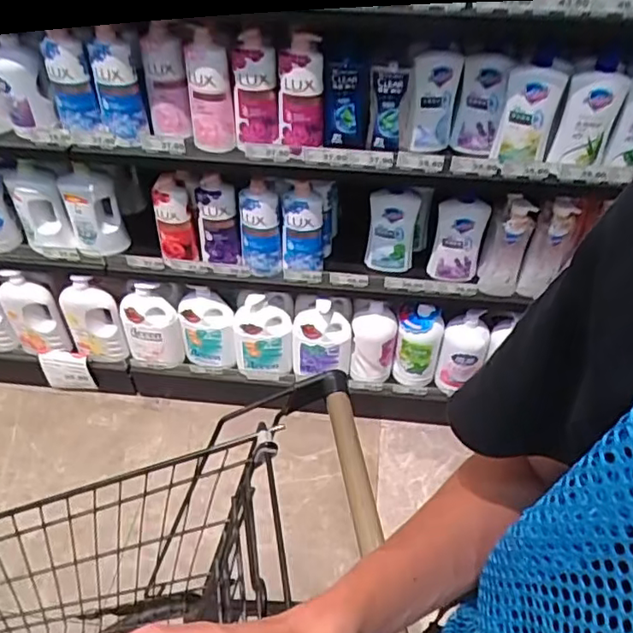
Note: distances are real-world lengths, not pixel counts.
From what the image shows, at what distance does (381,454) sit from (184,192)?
88.1cm

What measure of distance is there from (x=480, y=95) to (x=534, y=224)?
1.006ft

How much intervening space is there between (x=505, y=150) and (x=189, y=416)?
3.646 feet

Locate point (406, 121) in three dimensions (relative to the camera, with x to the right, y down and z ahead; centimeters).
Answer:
(18.6, -40.1, 121.5)

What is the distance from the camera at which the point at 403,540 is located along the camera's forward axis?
34.4cm

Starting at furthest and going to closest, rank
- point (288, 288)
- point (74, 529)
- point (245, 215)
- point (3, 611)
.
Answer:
point (288, 288), point (245, 215), point (3, 611), point (74, 529)

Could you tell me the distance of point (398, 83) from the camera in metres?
1.15

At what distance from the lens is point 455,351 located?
154.9 centimetres

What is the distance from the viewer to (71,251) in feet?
4.69

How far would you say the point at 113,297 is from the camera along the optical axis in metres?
1.54

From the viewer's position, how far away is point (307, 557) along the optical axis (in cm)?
142.2

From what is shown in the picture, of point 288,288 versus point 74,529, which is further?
point 288,288

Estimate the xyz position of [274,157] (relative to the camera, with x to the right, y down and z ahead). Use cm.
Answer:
(-8.7, -32.5, 120.6)

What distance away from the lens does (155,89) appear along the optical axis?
1118 millimetres

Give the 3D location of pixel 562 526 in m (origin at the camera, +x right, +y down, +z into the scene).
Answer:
(0.106, 0.091, 0.254)

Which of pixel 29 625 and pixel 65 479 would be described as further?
pixel 65 479

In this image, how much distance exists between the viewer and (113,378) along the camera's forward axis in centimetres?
170.2

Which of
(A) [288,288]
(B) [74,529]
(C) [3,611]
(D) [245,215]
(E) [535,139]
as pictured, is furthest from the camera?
(A) [288,288]

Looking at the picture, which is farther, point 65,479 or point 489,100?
point 65,479

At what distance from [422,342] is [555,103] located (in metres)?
0.65

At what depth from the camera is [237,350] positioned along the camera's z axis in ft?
5.19

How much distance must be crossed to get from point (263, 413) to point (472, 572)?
1.42 meters

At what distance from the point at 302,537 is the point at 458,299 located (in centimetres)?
70.2
